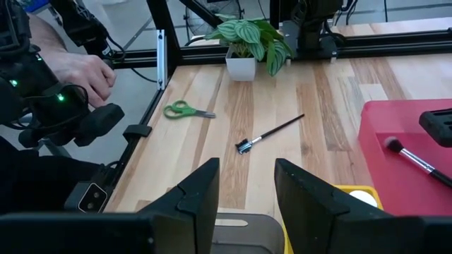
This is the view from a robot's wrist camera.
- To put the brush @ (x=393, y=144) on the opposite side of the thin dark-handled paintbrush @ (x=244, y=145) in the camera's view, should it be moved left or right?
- left
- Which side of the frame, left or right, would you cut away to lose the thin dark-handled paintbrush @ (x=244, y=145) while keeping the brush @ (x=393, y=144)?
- left
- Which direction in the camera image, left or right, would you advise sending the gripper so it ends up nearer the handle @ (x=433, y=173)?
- right
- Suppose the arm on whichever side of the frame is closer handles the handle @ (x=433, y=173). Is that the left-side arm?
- no
